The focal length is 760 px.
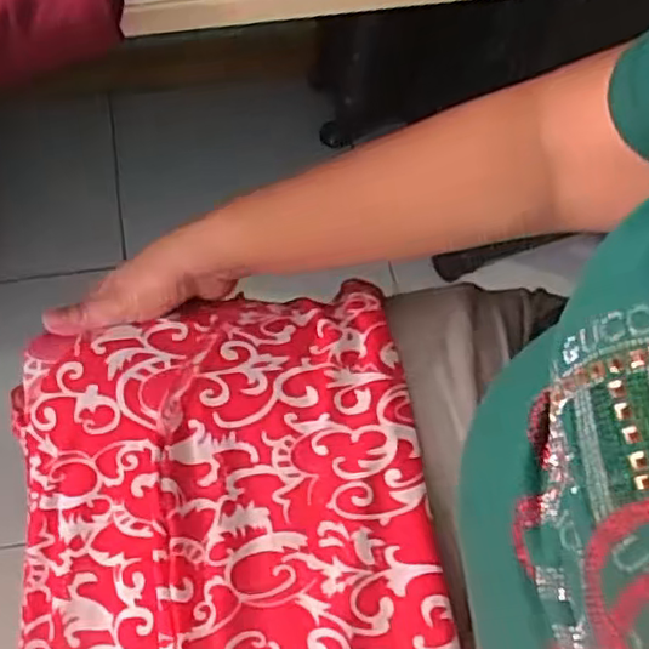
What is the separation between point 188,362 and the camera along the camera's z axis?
1.537 feet

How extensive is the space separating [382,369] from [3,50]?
282 millimetres

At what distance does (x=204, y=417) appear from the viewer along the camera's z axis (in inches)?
17.82

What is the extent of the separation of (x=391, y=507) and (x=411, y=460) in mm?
29

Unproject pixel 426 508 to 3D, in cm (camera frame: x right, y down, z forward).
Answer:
(5.3, 10.0, 42.9)

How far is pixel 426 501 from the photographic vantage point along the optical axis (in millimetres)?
431

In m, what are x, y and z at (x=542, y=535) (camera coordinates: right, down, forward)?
(0.081, 0.080, 0.306)

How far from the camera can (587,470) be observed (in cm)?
26.8

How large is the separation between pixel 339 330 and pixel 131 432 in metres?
0.14

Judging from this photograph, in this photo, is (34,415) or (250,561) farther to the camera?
(34,415)

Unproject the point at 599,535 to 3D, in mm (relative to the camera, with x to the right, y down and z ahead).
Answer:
(86, 67, 259)

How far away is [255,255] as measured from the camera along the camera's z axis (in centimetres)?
46.7

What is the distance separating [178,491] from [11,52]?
0.868 feet

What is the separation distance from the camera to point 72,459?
1.523ft

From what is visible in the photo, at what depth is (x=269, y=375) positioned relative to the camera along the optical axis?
0.46 metres

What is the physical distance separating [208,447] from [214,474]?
0.02 metres

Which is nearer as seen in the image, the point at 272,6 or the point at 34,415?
the point at 272,6

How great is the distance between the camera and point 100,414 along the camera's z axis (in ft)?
1.52

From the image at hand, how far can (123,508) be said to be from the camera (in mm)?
451

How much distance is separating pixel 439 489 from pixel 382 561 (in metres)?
0.05
